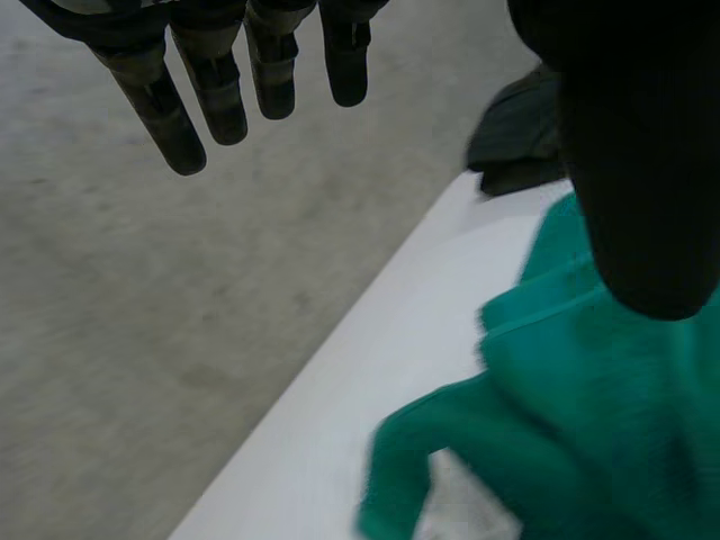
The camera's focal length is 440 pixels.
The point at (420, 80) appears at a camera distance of 92 cm.
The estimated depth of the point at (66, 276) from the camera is 55 cm.
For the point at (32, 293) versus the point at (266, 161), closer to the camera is the point at (32, 293).
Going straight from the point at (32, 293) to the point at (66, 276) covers 4 cm.
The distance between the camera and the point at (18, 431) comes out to 50 cm.
